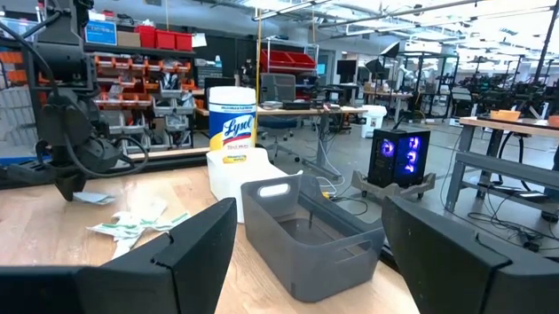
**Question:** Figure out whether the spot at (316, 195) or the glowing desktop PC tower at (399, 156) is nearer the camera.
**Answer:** Measured from the camera, the closer of the glowing desktop PC tower at (399, 156) and the spot at (316, 195) is the spot at (316, 195).

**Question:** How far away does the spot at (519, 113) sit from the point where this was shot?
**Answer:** By my estimate, the spot at (519, 113) is 5.5 feet from the camera.

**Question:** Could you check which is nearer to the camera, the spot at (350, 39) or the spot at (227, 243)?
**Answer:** Checking the spot at (350, 39) against the spot at (227, 243), the one with less depth is the spot at (227, 243).

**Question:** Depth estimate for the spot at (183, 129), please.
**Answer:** By my estimate, the spot at (183, 129) is 7.7 feet from the camera.

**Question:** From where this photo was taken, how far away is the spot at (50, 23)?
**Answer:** The picture puts the spot at (50, 23) at a depth of 1.5 feet.

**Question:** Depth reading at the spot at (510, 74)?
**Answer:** The camera sees the spot at (510, 74) at a depth of 14.8 feet.

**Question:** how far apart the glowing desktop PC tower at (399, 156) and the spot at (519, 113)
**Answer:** The spot at (519, 113) lies at a distance from the glowing desktop PC tower at (399, 156) of about 2.8 feet.

